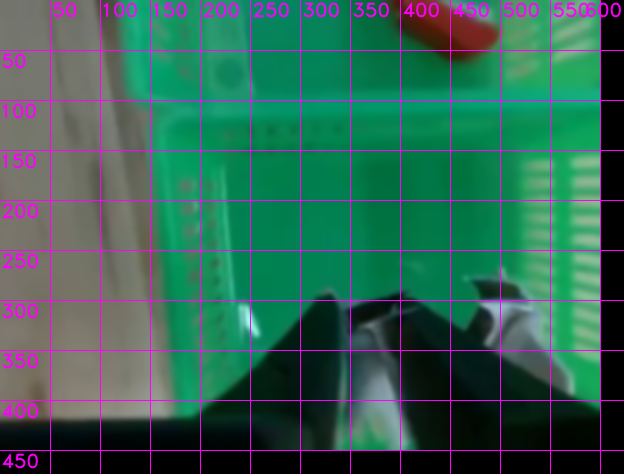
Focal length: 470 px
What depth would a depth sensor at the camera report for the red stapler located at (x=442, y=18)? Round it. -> 0.18 meters.
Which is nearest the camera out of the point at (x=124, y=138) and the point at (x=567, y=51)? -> The point at (x=567, y=51).
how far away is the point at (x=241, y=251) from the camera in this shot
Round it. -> 0.19 meters.
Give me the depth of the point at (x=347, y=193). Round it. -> 0.19 meters.
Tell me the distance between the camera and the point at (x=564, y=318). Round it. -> 0.18 meters.
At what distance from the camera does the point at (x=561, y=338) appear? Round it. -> 0.18 meters.
